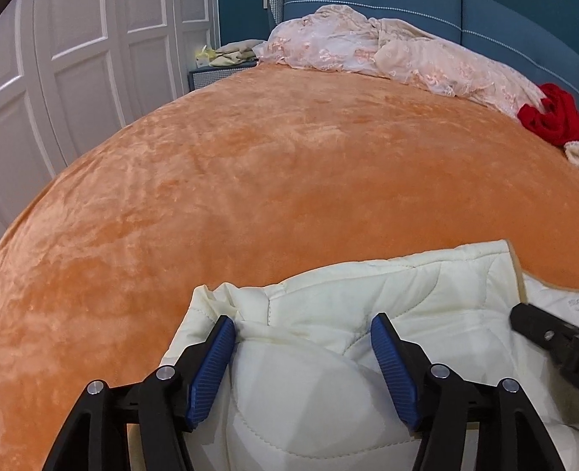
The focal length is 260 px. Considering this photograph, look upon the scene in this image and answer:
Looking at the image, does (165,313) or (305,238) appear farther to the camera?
(305,238)

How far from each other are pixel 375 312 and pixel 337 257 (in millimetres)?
45

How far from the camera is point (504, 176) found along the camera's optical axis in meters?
0.245

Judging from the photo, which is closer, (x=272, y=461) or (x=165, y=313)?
(x=272, y=461)

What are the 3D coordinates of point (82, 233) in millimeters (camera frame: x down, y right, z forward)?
(-6, -178, 172)

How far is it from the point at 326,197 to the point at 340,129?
15.9 centimetres

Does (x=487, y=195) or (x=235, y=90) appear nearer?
(x=487, y=195)

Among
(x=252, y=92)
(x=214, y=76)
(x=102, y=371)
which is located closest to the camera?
(x=102, y=371)

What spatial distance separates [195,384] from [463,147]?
0.404m

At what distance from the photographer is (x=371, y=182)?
0.700ft

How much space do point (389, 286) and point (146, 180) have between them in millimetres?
232

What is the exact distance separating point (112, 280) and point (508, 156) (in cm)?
52.8

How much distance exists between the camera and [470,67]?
60.2cm

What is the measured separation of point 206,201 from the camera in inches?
7.68

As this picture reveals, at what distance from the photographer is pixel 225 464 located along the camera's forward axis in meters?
0.069

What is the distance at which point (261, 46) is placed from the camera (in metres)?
0.915

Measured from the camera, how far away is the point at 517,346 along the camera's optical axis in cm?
9.3

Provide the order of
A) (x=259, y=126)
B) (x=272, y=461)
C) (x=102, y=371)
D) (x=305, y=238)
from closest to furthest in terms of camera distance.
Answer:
1. (x=272, y=461)
2. (x=102, y=371)
3. (x=305, y=238)
4. (x=259, y=126)

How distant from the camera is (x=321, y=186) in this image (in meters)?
0.208

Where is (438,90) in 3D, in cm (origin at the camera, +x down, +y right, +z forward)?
(-45.6, 44.2, 61.1)

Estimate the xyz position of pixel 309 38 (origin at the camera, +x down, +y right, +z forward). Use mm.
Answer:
(-720, 60, 746)

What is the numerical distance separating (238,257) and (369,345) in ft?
0.290

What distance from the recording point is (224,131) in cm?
30.6
